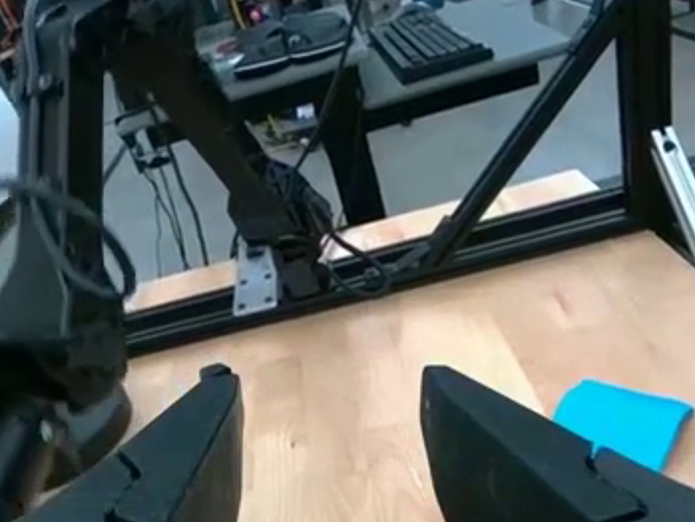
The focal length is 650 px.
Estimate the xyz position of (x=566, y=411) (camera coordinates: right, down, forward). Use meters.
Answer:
(0.160, 0.112, 0.496)

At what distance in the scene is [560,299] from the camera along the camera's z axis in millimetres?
632

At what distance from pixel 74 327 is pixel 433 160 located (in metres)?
2.847

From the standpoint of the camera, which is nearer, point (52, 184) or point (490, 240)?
point (52, 184)

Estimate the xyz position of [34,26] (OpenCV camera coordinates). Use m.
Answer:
(-0.193, -0.145, 0.379)

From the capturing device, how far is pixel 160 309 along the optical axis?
75.8 cm

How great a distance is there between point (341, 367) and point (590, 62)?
14.18 inches

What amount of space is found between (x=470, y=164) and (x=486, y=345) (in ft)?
8.019

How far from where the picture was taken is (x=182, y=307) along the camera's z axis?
0.750 metres

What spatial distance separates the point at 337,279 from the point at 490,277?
6.27 inches

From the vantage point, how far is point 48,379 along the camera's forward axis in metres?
0.313

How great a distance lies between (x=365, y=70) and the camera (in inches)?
49.90

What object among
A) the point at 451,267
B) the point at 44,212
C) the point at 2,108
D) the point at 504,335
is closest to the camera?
the point at 44,212

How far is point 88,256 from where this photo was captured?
14.11 inches

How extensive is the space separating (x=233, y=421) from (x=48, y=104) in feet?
1.116

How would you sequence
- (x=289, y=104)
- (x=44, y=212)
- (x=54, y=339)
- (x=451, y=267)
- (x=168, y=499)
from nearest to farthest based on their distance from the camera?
1. (x=168, y=499)
2. (x=54, y=339)
3. (x=44, y=212)
4. (x=451, y=267)
5. (x=289, y=104)

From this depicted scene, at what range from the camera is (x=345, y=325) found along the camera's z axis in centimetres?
67.3

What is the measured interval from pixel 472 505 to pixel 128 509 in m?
0.048

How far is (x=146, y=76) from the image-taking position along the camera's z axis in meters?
0.462

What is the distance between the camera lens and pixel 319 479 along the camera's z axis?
498 mm

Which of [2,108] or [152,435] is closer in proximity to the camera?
[152,435]

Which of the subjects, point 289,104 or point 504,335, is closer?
point 504,335

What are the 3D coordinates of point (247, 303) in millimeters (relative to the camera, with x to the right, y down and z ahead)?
(-112, 48, 712)
